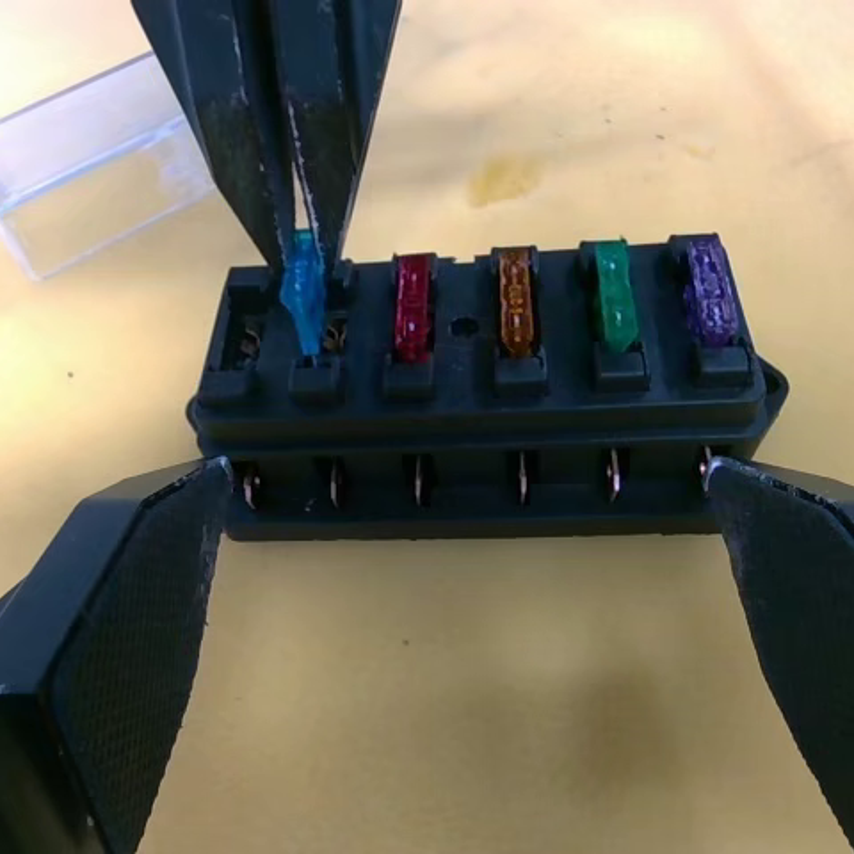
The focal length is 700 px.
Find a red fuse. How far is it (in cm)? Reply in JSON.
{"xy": [411, 267], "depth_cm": 13.1}
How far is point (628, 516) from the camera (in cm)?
12.4
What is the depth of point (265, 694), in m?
0.119
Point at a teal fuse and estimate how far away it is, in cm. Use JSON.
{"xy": [618, 324], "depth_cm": 11.8}
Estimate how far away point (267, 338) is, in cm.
12.9
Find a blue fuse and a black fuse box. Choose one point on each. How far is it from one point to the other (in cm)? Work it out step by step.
Blue fuse: at (301, 289), depth ≈ 12.1 cm
Black fuse box: at (577, 436), depth ≈ 12.0 cm
Gap in the image plane ≈ 5.4 cm
Depth gap = 12.1 − 12.0 = 0.1 cm
Distance = √(gap in the image plane² + depth gap²) = √(5.4² + 0.1²) = 5.4 cm
